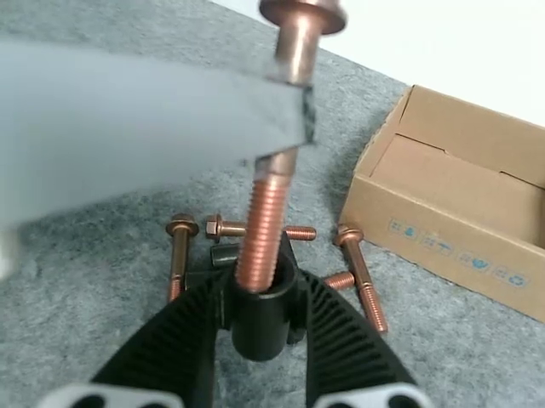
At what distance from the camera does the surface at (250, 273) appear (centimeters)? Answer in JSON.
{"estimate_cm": 10.6}

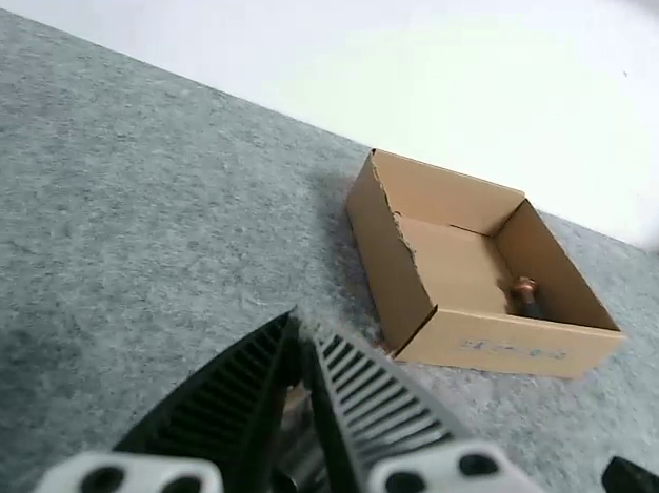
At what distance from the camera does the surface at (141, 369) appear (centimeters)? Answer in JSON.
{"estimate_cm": 21.3}

